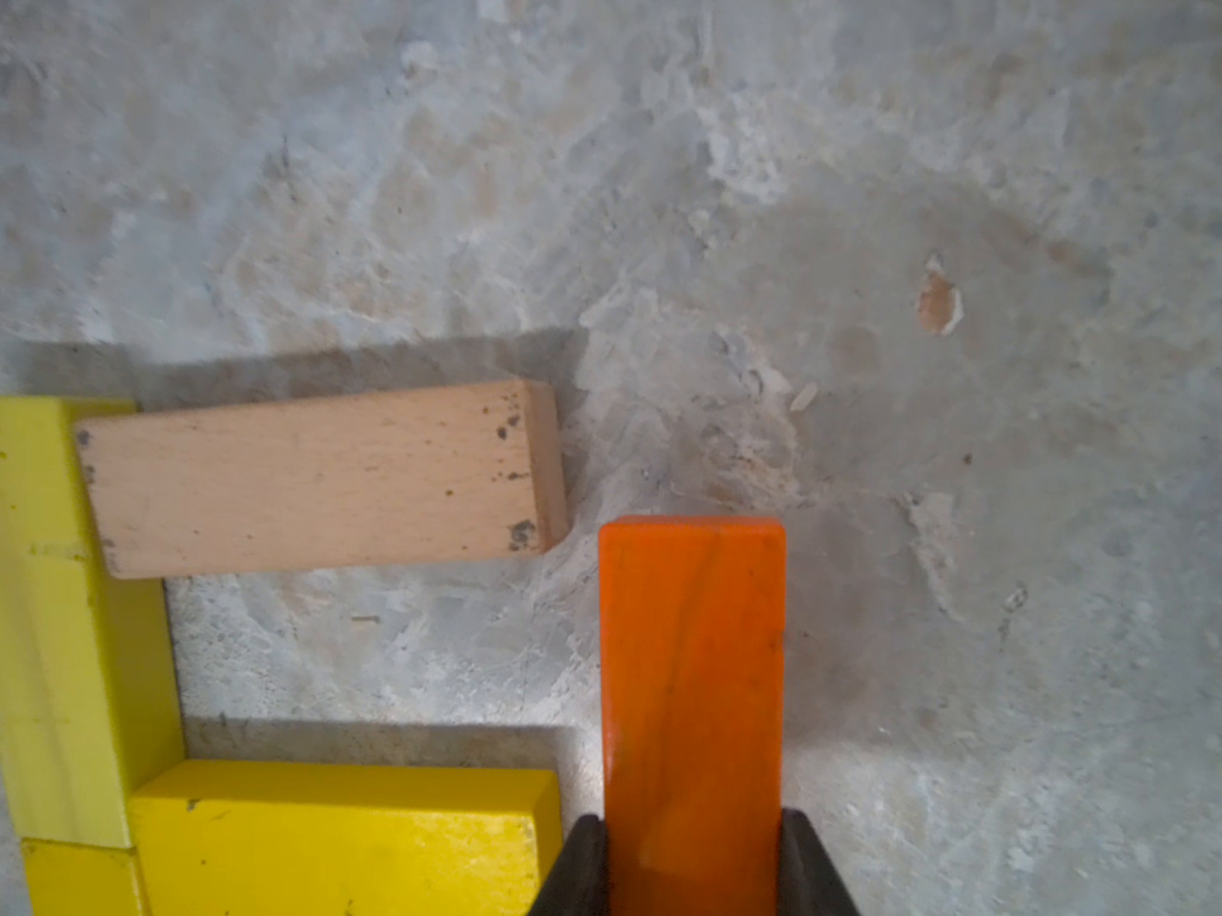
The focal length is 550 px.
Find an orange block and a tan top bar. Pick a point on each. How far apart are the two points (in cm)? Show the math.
Orange block: pixel (692, 682), depth ≈ 8.1 cm
Tan top bar: pixel (316, 481), depth ≈ 10.4 cm
Gap across the image ≈ 7.6 cm
Depth gap = 10.4 − 8.1 = 2.3 cm
Straight-line distance = √(gap across the image² + depth gap²) = √(7.6² + 2.3²) = 7.9 cm
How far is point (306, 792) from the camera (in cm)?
12.0
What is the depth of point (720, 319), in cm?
10.9
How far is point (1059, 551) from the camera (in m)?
0.109
